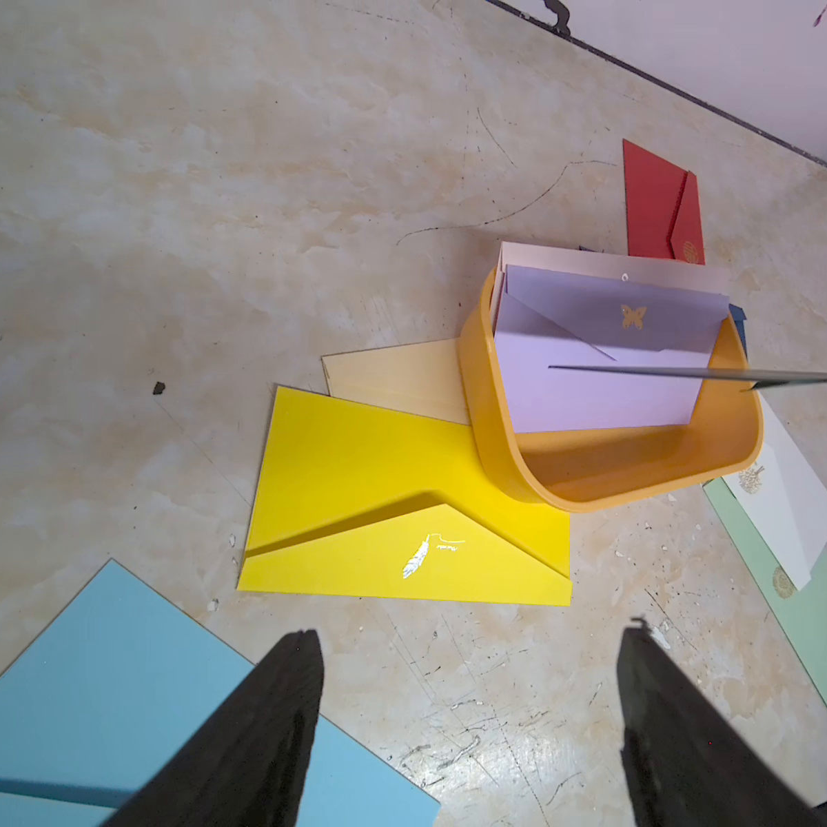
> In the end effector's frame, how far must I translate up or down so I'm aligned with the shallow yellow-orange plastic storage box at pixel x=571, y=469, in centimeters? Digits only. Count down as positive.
+12.2
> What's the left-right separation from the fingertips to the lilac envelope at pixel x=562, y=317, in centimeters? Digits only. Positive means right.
+6.9
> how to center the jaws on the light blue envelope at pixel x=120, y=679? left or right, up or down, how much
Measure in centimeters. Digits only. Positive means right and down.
-16.2, +12.5
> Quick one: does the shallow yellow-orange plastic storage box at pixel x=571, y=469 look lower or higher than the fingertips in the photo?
Higher
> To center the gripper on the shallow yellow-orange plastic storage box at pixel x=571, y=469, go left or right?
right
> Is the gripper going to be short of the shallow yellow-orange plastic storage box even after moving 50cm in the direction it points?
No
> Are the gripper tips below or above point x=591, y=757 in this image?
Above
